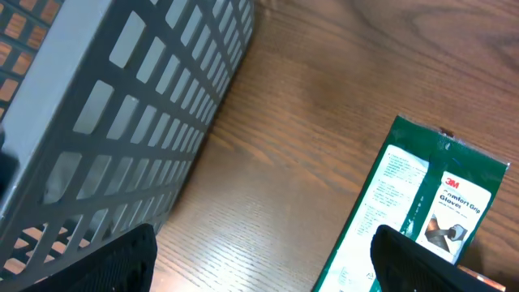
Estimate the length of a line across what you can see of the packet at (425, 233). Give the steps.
Real span ≈ 13.3 cm
Edges: (356, 200), (464, 251)
Span in the image = √((464 - 356)² + (251 - 200)²) = 119 px
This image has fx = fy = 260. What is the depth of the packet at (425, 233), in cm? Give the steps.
Distance = focal length × real span / span in the image = 260 × 13.3 / 119 = 29.1 cm
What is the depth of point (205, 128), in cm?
30.7
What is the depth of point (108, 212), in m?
0.17
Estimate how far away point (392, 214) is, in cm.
31.0
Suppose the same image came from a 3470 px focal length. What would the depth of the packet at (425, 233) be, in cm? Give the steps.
Distance = focal length × real span / span in the image = 3470 × 13.3 / 119 = 387.8 cm
